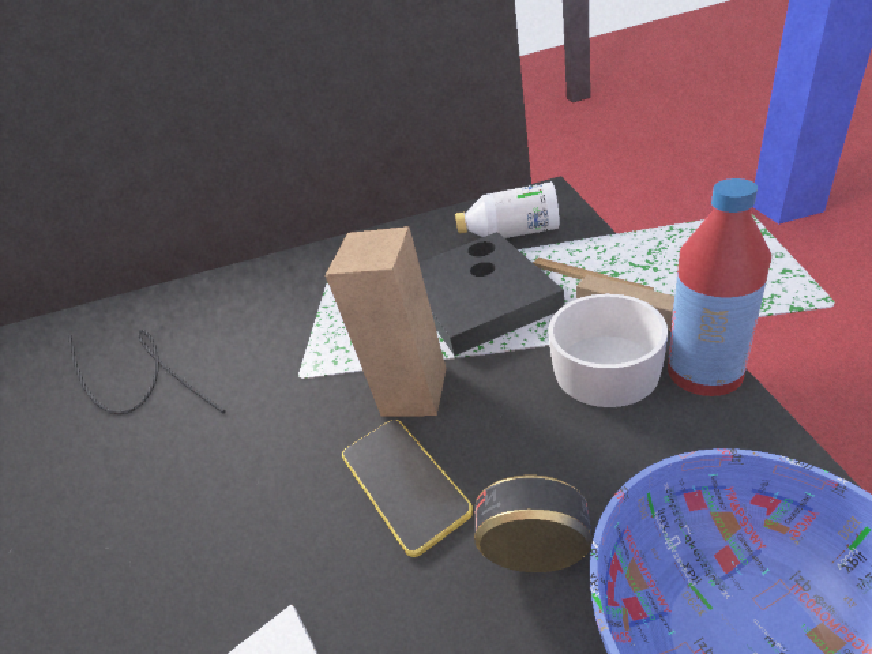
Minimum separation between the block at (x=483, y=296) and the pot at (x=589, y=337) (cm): 5.5
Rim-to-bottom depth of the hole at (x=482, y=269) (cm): 1.9
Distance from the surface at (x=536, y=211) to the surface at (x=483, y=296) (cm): 18.2
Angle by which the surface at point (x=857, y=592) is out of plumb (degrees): 46
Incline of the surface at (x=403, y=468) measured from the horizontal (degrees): 0
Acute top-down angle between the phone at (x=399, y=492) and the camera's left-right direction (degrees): 57
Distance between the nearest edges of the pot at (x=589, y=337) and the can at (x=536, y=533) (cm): 12.9
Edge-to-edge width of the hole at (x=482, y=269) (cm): 3.4
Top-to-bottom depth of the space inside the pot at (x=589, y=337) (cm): 5.3
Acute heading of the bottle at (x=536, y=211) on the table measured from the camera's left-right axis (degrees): 1
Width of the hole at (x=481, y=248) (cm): 3.9
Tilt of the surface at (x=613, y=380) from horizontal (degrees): 89
